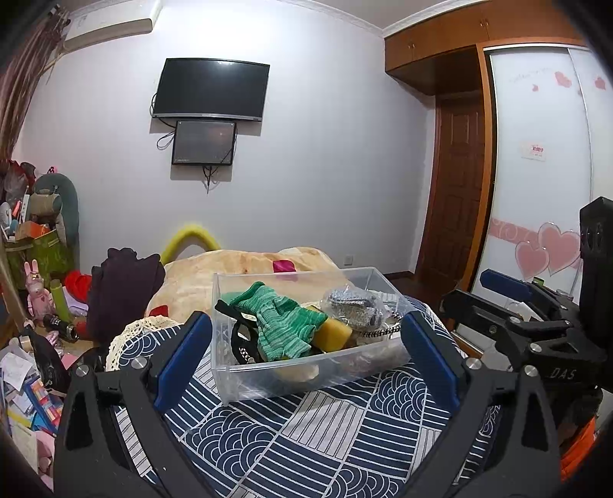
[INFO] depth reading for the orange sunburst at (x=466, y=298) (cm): not in view
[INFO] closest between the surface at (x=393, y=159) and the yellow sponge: yellow sponge
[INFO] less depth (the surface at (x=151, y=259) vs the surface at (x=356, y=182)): surface at (x=151, y=259)
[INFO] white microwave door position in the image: no white microwave door in this image
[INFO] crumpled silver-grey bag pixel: (x=354, y=307)
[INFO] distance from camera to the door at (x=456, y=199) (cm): 182
